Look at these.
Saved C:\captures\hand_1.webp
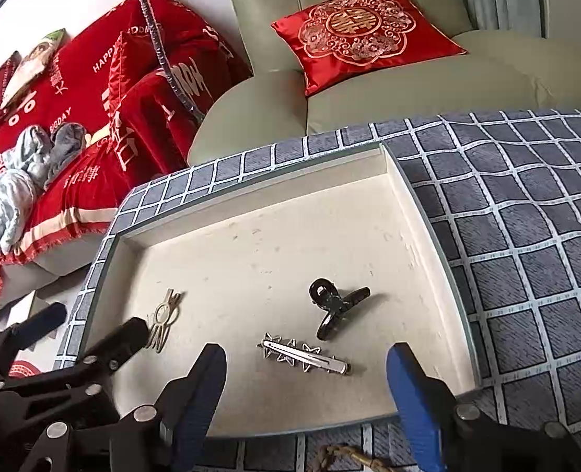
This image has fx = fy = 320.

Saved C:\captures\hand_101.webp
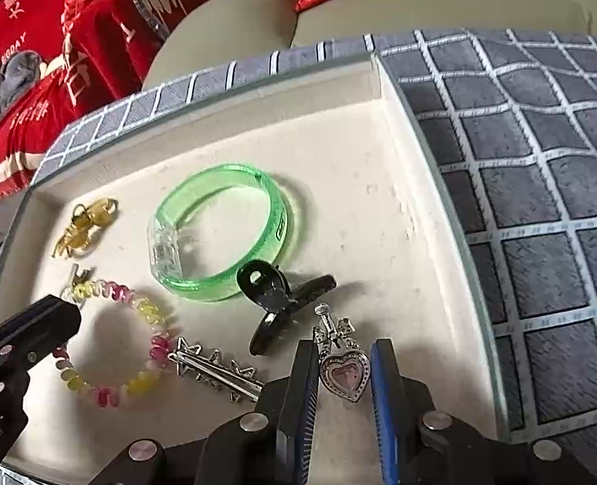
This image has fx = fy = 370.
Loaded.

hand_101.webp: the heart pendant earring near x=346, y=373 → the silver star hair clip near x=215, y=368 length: 6 cm
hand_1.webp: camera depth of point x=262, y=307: 23 cm
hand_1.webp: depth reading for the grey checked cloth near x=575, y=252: 16 cm
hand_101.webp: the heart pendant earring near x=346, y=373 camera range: 12 cm
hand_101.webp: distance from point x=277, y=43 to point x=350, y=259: 45 cm
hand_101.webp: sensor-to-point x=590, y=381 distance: 10 cm
